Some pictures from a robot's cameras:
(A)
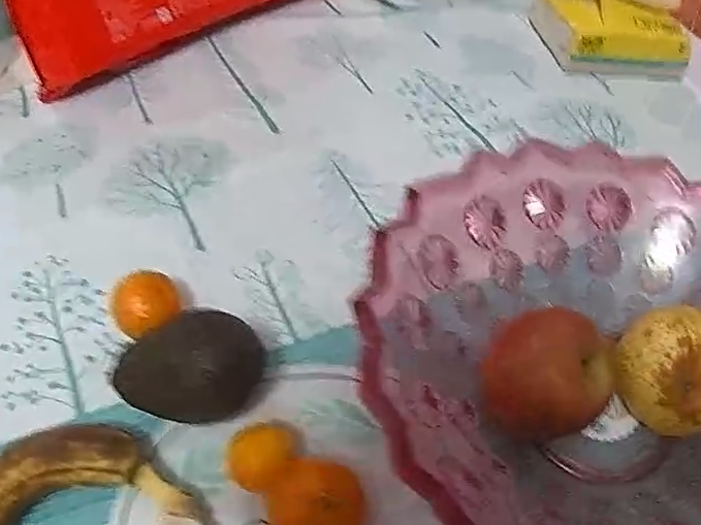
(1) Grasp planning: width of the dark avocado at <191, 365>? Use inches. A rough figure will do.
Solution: 3
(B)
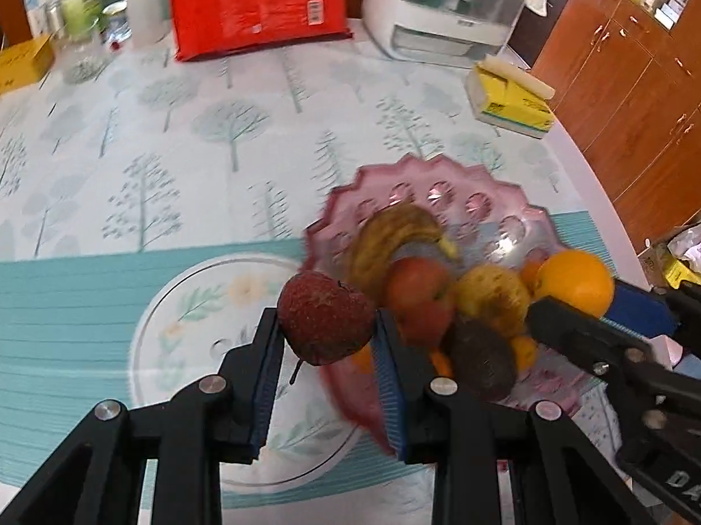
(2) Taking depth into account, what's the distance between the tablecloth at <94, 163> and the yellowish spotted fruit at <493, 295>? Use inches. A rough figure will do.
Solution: 17
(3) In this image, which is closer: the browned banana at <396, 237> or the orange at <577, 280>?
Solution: orange
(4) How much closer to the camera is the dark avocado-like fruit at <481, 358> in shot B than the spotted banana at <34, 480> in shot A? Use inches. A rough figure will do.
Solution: 3
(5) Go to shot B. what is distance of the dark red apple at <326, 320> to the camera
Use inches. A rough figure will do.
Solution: 4
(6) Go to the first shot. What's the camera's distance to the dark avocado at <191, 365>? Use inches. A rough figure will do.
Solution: 12
